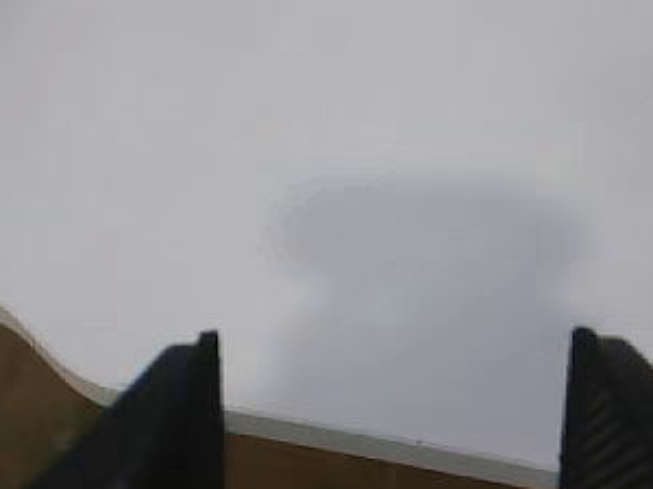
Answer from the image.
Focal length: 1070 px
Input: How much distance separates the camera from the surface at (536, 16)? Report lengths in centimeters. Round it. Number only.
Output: 42
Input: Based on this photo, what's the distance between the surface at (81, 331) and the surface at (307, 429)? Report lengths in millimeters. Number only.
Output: 80
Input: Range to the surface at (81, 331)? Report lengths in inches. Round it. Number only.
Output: 14
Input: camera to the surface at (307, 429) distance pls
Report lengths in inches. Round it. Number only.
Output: 13
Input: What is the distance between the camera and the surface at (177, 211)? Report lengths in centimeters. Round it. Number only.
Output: 37
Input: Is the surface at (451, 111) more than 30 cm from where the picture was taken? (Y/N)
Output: Y
